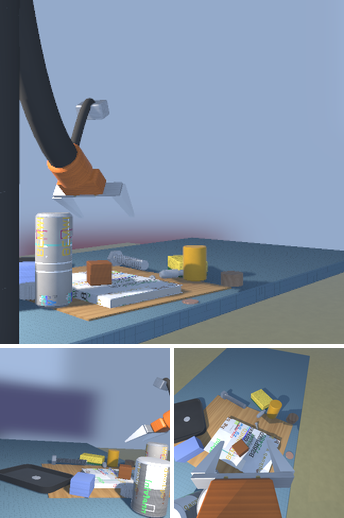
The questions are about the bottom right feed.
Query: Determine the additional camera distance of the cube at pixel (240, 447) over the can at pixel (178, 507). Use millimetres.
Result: 111 mm.
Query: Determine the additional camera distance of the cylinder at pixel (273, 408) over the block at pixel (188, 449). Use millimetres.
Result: 76 mm.
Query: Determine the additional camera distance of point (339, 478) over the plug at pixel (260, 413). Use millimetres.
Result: 612 mm.
